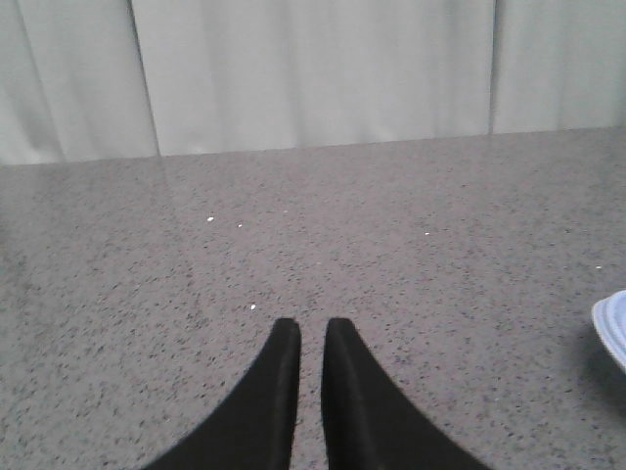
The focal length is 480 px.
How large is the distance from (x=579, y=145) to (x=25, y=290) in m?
0.599

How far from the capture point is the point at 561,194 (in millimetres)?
468

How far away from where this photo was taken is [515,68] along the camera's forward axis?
0.608 m

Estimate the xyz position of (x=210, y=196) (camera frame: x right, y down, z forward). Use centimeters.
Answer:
(-10.8, -2.0, 50.5)

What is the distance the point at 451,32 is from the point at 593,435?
48.7 cm

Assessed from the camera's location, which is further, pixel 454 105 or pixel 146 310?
pixel 454 105

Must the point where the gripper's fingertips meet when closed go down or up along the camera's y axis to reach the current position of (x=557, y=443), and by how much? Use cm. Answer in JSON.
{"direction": "down", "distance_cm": 7.4}

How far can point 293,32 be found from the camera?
1.923 ft

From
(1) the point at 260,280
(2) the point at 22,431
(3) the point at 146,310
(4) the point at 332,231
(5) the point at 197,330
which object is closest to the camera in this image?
(2) the point at 22,431

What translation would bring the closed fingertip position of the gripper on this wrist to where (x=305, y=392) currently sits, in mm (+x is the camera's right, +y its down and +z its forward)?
(-4, 63, 147)

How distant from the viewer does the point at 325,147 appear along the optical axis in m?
0.630

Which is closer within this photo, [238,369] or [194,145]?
[238,369]

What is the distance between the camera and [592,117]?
653 millimetres

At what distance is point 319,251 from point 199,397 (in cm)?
16.2

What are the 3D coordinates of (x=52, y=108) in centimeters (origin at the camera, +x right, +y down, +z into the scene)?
(-31.6, -13.0, 58.9)

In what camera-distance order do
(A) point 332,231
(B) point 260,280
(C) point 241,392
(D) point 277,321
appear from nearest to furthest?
(C) point 241,392 < (D) point 277,321 < (B) point 260,280 < (A) point 332,231

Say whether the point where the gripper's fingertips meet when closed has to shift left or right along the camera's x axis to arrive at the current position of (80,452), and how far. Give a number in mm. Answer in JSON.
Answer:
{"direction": "left", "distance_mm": 114}

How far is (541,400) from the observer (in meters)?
0.252

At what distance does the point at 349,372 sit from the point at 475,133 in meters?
0.612

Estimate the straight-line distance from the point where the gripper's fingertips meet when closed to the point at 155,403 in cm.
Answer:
18.3

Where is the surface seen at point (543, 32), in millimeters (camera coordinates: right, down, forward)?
(279, -222, 592)

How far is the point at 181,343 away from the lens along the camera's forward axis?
305 millimetres

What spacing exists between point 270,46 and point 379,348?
41.4 centimetres

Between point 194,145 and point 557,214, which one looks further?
point 194,145

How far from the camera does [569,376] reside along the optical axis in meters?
0.266

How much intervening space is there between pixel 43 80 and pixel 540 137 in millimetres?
611

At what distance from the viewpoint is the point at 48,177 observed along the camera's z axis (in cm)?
57.4
